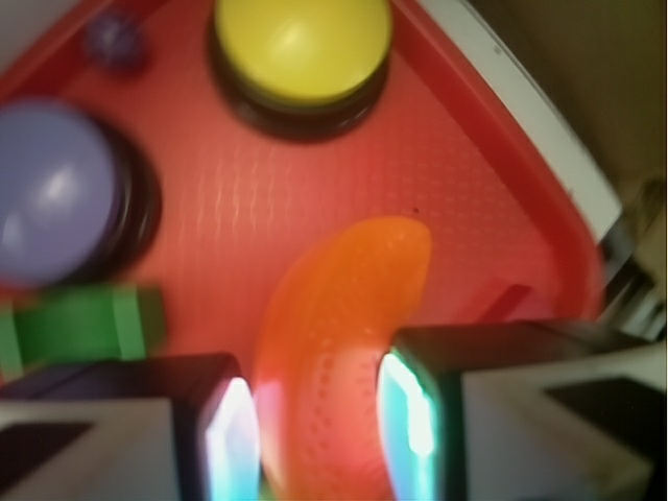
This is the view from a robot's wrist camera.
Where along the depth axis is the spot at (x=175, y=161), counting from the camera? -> 6.6 inches
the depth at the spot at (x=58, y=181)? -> 5.2 inches
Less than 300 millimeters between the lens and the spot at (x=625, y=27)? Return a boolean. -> true
